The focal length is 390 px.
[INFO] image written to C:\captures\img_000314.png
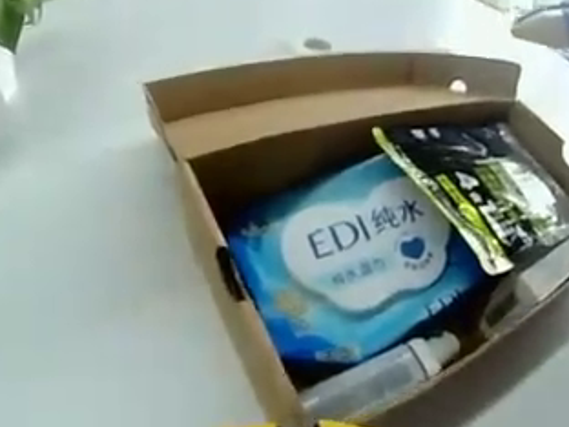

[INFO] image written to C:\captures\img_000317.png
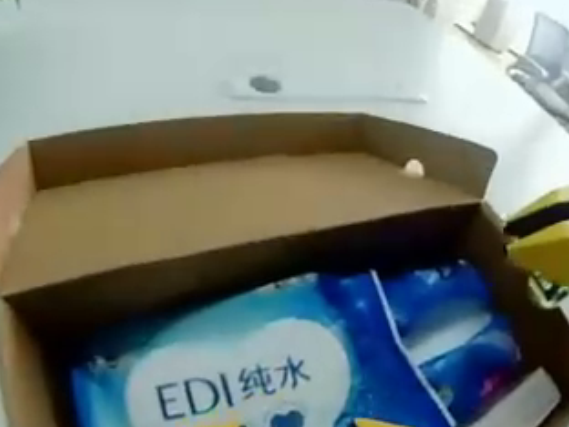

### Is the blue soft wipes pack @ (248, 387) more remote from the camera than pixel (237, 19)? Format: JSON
{"answer": false}

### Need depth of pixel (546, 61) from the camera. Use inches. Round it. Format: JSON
{"answer_in": 84}

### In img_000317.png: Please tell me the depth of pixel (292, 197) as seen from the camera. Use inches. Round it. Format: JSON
{"answer_in": 9}

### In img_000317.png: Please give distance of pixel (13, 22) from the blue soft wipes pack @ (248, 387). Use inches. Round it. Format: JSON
{"answer_in": 29}

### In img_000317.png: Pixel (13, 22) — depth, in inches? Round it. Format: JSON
{"answer_in": 20}

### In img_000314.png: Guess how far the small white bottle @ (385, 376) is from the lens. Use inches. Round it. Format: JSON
{"answer_in": 7}

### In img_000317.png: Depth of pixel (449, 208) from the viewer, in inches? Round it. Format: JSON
{"answer_in": 9}

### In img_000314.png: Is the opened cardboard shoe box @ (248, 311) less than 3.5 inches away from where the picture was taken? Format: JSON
{"answer": false}

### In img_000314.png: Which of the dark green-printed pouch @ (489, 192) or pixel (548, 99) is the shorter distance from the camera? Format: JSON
{"answer": "dark green-printed pouch @ (489, 192)"}

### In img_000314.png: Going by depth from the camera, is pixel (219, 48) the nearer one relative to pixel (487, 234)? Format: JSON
{"answer": false}

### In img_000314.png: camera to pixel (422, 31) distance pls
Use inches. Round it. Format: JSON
{"answer_in": 24}

